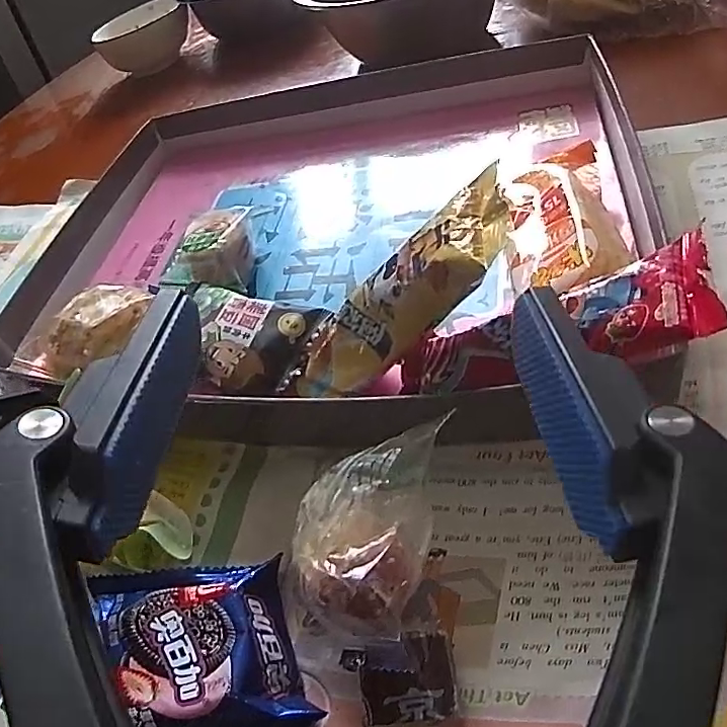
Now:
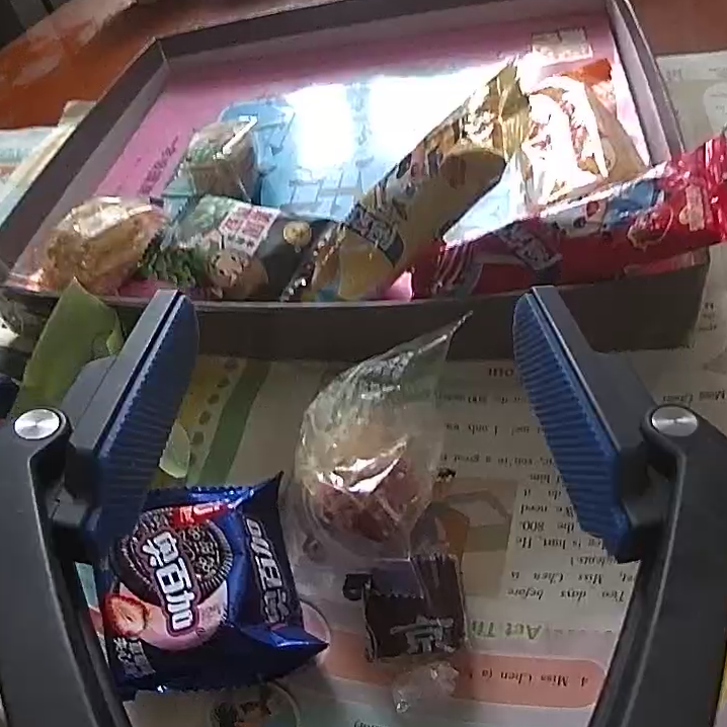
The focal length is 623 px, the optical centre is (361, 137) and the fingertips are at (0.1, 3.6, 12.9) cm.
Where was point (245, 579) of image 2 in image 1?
[248, 655]
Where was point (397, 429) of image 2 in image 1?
[387, 519]
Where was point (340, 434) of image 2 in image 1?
[333, 525]
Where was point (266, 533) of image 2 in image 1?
[267, 610]
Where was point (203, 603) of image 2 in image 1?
[208, 677]
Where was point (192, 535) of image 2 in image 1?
[197, 613]
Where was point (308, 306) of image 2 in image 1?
[302, 399]
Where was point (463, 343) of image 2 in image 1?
[450, 434]
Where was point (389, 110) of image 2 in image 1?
[381, 190]
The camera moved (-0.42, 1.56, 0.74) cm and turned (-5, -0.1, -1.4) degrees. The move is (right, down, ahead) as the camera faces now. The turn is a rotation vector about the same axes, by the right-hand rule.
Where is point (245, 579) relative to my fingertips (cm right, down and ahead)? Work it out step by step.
In image 1: (248, 655)
Lens distortion: too large to triangulate
Estimated depth ~ 13.3 cm
Right of the camera ~ -3.1 cm
Down from the camera ~ 11.7 cm
From the fingertips = (right, down, depth) - fingertips = (-3.1, 11.7, 13.3) - (0.1, 3.6, 12.9) = (-3.2, 8.1, 0.4) cm
Between the fingers? no
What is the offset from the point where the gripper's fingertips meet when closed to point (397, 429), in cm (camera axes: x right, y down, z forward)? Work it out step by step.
In image 1: (387, 519)
Lens distortion: too large to triangulate
Estimated depth ~ 14.6 cm
Right of the camera ~ 0.9 cm
Down from the camera ~ 7.4 cm
From the fingertips = (right, down, depth) - fingertips = (0.9, 7.4, 14.6) - (0.1, 3.6, 12.9) = (0.8, 3.8, 1.7) cm
Between the fingers? no
